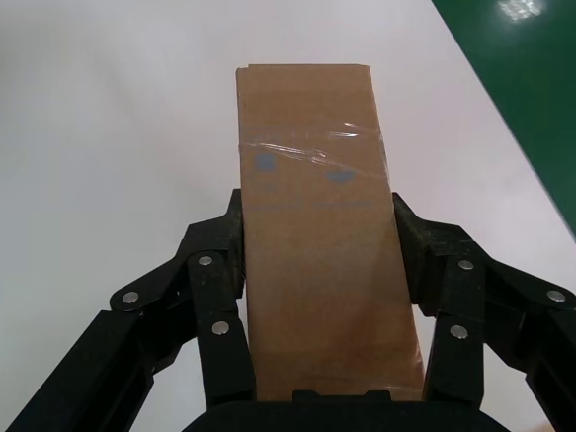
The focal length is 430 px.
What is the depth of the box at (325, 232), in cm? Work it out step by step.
Real size ~ 4.9 cm
Edges: (245, 237), (396, 229)
Apparent size = sqrt((396 - 245)**2 + (237 - 229)**2) = 151 px
Distance from the camera = focal length * real size / apparent size = 430 * 4.9 / 151 = 14.0 cm
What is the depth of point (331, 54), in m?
0.444
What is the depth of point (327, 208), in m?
0.142
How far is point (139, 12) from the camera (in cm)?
46.5
